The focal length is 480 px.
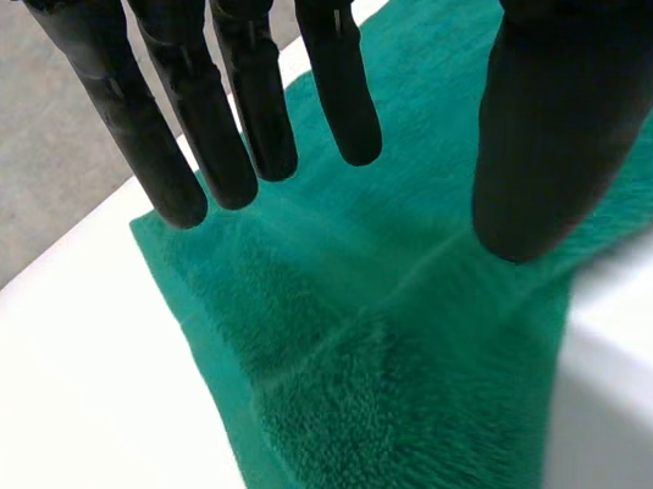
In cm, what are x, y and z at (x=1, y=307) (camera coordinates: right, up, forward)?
(-36.2, -7.1, 52.6)

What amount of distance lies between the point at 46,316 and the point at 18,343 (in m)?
0.033

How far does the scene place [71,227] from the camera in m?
0.610

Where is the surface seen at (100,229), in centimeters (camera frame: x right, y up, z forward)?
(-25.4, 1.7, 53.3)

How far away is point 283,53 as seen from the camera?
2.081 ft

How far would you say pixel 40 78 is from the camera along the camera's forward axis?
0.544 metres

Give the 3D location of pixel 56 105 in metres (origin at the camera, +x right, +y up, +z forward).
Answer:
(-0.320, 0.166, 0.560)

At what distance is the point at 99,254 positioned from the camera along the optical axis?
48.8 cm

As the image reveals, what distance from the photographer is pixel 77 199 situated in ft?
1.978

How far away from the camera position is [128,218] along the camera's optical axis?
515 millimetres

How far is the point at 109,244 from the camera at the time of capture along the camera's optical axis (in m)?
0.493

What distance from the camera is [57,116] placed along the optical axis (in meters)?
0.565

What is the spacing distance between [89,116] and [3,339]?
277 millimetres

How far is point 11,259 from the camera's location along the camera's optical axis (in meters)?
0.594
